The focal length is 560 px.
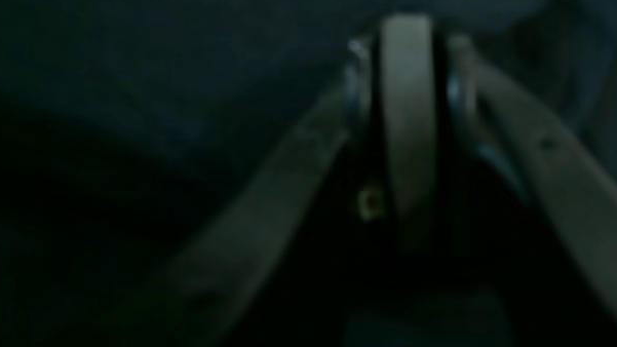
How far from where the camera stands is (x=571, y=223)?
0.208 feet

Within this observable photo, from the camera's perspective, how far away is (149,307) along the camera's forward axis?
0.063m

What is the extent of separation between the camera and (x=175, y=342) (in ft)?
0.190

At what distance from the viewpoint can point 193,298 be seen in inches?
2.49
